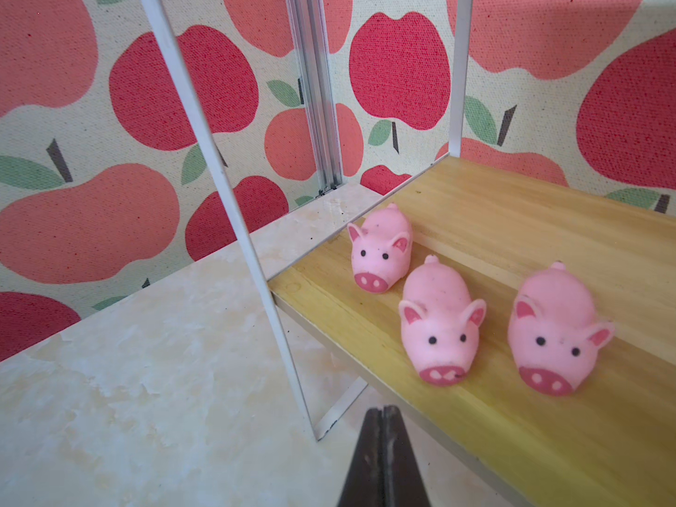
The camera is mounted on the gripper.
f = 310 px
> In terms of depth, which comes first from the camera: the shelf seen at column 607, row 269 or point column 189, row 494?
shelf seen at column 607, row 269
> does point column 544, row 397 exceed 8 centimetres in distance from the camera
yes
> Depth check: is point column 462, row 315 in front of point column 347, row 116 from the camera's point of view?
yes
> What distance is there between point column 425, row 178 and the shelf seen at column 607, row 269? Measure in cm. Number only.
13.8
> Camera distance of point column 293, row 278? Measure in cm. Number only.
18.1
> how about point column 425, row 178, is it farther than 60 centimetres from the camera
no
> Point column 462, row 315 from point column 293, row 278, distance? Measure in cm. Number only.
9.8
